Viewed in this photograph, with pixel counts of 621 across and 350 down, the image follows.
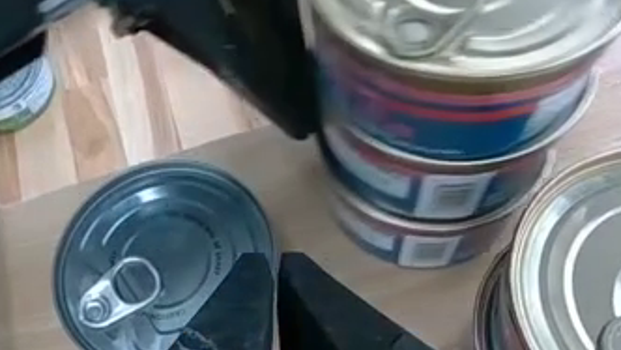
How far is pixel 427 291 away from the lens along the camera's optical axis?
0.810 ft

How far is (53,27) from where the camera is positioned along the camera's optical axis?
0.541 m

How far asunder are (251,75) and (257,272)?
122 mm

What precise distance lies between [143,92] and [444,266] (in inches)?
13.01

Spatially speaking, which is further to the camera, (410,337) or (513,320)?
(513,320)

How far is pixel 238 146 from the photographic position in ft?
0.930

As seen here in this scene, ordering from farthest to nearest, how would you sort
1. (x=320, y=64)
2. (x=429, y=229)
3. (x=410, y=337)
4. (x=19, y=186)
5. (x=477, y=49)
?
(x=19, y=186) → (x=429, y=229) → (x=320, y=64) → (x=477, y=49) → (x=410, y=337)

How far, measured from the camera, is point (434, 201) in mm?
200

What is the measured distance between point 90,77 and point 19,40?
35.9 cm

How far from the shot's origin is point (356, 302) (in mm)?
86

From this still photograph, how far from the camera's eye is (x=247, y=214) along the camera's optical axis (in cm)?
23.2

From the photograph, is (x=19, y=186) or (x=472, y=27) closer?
(x=472, y=27)

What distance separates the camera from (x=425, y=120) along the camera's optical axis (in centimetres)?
16.5

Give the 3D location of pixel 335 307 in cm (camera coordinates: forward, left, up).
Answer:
(8.3, -0.3, -1.8)

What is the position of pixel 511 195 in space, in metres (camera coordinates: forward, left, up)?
(0.208, -0.064, -0.007)

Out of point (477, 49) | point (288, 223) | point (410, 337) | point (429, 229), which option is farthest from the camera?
point (288, 223)

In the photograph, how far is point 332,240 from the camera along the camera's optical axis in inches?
10.18

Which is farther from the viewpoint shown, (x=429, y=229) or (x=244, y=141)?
(x=244, y=141)

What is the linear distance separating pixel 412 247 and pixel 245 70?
90 millimetres

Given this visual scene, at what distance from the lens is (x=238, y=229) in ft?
0.752

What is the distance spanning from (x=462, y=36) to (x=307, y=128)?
77 millimetres

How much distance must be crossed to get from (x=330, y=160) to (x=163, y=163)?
71 mm

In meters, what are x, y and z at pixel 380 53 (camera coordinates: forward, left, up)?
(0.152, -0.016, 0.030)
